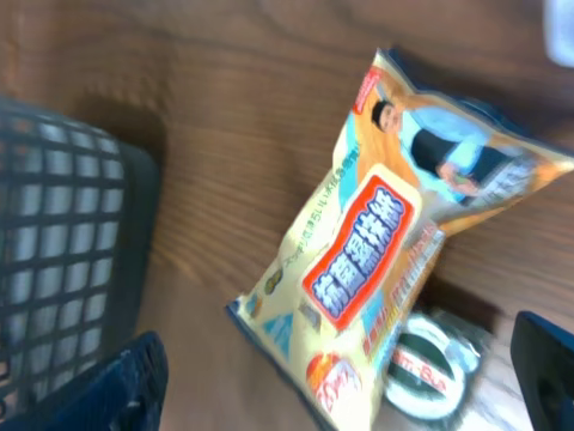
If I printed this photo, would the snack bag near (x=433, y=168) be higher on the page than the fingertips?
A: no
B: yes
B: yes
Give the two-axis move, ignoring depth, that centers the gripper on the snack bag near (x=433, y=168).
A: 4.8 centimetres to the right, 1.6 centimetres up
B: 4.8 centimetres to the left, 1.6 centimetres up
A: 4.8 centimetres to the right, 1.6 centimetres up
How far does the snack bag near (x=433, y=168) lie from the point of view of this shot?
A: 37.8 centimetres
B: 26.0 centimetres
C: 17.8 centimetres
C: 17.8 centimetres
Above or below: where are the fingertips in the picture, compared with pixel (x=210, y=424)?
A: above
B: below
A: above
